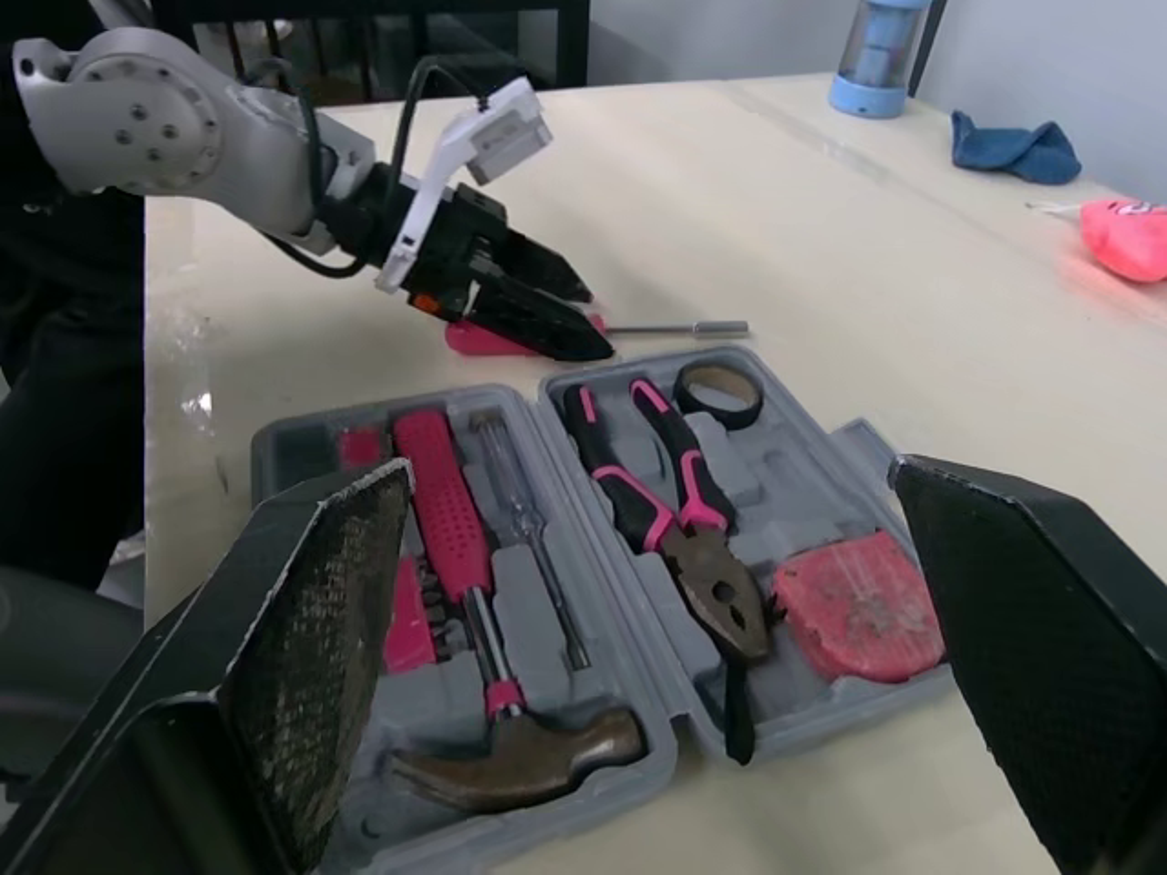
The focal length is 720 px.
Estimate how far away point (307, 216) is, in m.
0.33
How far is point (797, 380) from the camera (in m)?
0.38
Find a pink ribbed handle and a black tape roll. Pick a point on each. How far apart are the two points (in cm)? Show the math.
Pink ribbed handle: pixel (447, 518), depth ≈ 27.6 cm
Black tape roll: pixel (712, 374), depth ≈ 35.7 cm
Difference in the image plane ≈ 13.3 cm
Depth difference = 35.7 − 27.6 = 8.1 cm
Straight-line distance = √(difference in the image plane² + depth difference²) = √(13.3² + 8.1²) = 15.6 cm
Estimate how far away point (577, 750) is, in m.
0.21
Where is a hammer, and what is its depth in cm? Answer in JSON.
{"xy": [537, 764], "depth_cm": 21.1}
